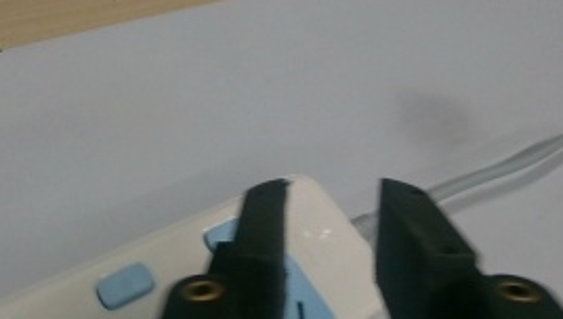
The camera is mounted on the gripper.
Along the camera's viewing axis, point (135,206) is 21.3cm out.
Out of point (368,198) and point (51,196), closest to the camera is point (51,196).
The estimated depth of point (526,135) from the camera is 30.3cm.
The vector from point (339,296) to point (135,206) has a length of 10.4cm.
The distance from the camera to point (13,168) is 21.3cm.
